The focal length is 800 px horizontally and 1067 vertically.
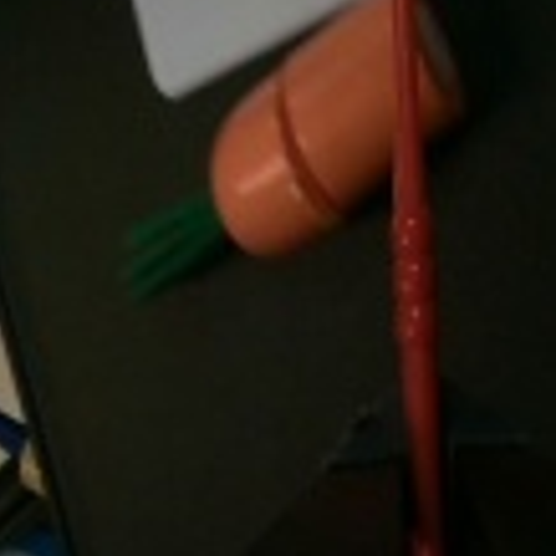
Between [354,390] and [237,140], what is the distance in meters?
0.07

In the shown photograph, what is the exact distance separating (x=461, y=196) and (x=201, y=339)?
10.7 centimetres

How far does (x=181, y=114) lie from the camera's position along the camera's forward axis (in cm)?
28.1

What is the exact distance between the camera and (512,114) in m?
0.22

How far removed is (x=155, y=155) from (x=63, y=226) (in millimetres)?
53

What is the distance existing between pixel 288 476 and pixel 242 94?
3.91 inches

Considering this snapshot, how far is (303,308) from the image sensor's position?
0.27 m

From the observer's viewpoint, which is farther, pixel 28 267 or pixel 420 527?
pixel 28 267

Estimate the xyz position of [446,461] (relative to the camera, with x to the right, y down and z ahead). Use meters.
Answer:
(0.024, 0.019, 0.110)

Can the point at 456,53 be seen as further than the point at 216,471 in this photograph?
No

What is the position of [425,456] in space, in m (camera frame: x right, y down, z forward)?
(0.020, 0.018, 0.107)

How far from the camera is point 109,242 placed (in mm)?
309

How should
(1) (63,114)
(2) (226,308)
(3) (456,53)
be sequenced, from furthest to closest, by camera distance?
(1) (63,114), (2) (226,308), (3) (456,53)

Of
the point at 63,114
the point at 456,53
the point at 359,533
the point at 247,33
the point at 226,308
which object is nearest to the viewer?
the point at 359,533

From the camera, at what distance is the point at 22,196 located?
1.080 ft

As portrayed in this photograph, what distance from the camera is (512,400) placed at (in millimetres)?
232

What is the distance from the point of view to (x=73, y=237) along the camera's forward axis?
318mm

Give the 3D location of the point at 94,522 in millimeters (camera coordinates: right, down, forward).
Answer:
(-76, 77, 340)

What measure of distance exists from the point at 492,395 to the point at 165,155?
0.13m

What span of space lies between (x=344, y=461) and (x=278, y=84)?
136 millimetres

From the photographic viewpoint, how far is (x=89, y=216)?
0.31 m

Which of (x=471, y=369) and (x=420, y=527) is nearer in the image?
(x=420, y=527)

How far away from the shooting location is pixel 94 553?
13.52 inches
